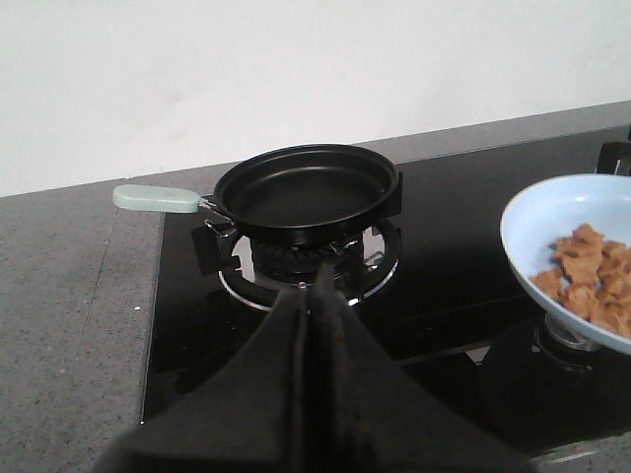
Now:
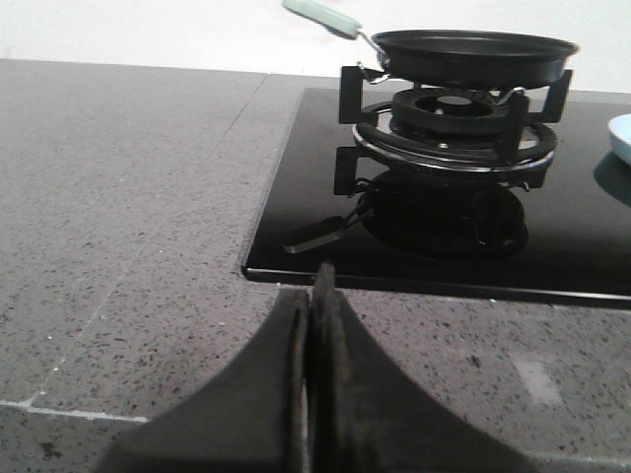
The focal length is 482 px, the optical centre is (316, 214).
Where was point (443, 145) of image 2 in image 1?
[301, 284]
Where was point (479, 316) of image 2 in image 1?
out of view
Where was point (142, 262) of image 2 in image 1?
out of view
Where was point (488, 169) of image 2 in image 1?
hidden
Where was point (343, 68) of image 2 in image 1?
[192, 232]
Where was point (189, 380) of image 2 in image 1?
out of view
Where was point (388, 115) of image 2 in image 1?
[249, 246]
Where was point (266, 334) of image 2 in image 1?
on the gripper
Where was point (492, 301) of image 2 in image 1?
out of view
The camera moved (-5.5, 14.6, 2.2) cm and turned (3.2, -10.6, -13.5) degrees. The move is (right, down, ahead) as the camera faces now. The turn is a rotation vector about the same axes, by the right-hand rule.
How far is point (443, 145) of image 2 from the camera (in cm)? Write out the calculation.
In image 1: (301, 284)
Lens distortion: small
Without the rotation = (301, 284) rotated by (-3.2, 10.6, 13.5) degrees = (371, 317)
Parallax in y = 317 - 145 = 172 px
Pixels from centre = 317 - 214 = 103 px
Depth = (focal length × move down - pixels from centre × move ahead) / parallax = (482 × 14.6 - 103 × 2.2) / 172 = (7037.2 - 226.6) / 172 = 6810.6 / 172 = 39.6 cm
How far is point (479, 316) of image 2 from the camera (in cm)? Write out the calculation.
In image 1: out of view, so can't triangulate
Estimated depth ≈ 22.9 cm
